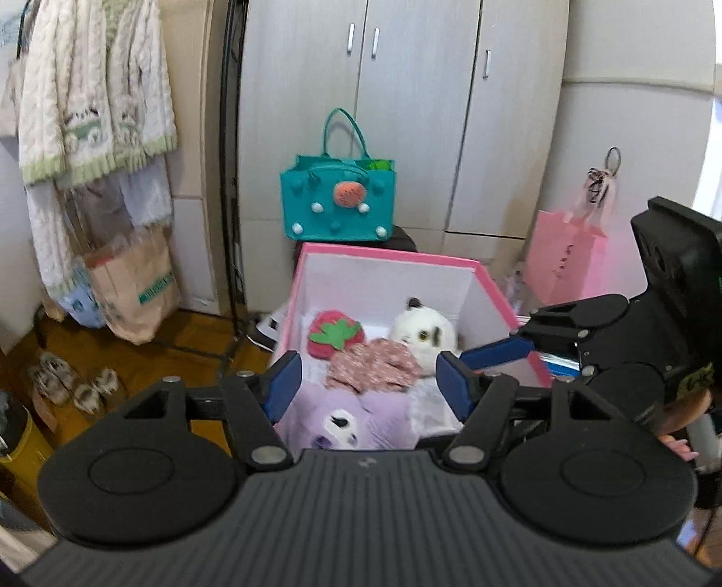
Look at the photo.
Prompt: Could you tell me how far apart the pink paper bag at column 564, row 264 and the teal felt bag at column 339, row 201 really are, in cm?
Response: 65.9

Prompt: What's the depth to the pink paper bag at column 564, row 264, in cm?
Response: 85.0

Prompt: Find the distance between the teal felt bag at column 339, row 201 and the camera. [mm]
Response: 837

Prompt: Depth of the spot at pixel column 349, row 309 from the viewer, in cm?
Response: 40.6

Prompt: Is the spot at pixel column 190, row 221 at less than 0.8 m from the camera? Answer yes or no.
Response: No

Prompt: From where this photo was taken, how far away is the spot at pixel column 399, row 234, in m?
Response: 1.024

